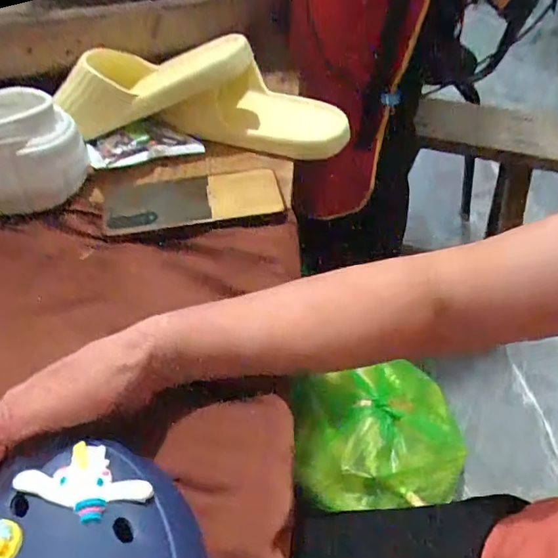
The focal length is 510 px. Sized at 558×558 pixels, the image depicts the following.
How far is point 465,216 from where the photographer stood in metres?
1.441

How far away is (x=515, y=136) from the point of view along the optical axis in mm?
946

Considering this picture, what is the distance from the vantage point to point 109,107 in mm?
542

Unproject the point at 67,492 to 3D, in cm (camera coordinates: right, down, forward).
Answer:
(-10.2, 10.3, 24.8)

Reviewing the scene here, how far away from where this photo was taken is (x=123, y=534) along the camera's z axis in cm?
24.5

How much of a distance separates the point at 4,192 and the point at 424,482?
69.3 cm

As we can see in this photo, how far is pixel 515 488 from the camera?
975mm

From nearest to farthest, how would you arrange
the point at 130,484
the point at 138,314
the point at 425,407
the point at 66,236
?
1. the point at 130,484
2. the point at 138,314
3. the point at 66,236
4. the point at 425,407

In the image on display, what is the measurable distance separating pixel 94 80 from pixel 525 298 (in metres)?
0.434

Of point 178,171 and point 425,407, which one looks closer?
point 178,171

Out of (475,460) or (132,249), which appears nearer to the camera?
(132,249)

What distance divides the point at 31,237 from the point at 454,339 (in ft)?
1.201

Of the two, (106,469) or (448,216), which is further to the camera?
(448,216)

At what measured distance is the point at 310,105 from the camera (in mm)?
558

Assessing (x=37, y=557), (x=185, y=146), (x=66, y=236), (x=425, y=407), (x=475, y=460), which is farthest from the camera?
(x=475, y=460)

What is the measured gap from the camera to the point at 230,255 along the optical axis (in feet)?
1.441

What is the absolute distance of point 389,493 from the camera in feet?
2.555

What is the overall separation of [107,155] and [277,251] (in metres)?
0.211

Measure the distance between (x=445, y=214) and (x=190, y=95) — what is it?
104.0 cm

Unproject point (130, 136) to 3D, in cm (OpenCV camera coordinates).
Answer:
(-15.0, -14.5, 52.0)

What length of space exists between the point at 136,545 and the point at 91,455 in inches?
1.99

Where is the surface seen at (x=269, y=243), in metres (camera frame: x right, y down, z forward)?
(-0.008, -0.031, 0.444)

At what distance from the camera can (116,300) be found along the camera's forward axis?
0.416m
